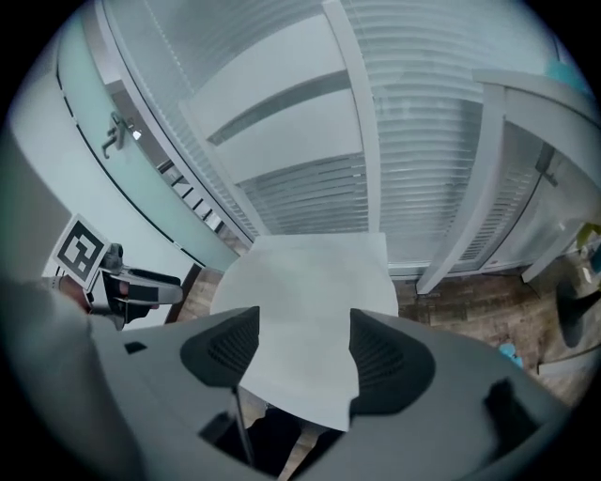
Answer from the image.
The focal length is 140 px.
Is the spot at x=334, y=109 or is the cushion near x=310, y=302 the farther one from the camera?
cushion near x=310, y=302
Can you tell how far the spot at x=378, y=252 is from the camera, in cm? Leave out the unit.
29.0
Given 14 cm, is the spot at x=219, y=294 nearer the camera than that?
no
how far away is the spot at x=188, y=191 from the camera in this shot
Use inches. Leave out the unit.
53.1
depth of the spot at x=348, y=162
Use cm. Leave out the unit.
28.9
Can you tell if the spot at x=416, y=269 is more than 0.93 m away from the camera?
no
